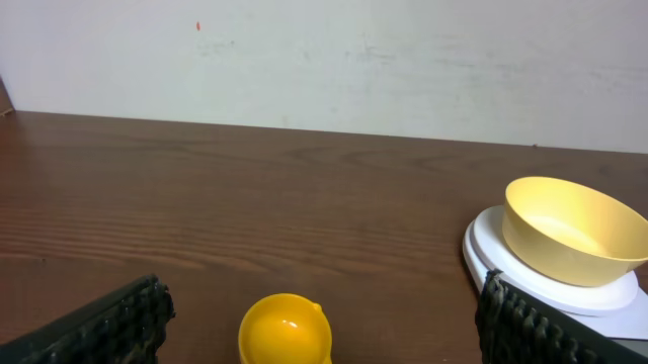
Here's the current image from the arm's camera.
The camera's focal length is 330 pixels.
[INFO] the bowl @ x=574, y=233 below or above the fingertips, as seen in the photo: Above
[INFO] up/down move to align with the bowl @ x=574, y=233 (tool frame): 11.9 centimeters down
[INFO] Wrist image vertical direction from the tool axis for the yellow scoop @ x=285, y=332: Down
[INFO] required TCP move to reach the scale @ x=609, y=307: 23.6 centimeters to the right; 14.2 centimeters down; 12.8 centimeters forward
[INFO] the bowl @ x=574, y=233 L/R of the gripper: Right
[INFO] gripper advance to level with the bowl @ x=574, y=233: 20.3 centimeters
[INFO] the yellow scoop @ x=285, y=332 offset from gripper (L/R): 3.1 centimeters to the left
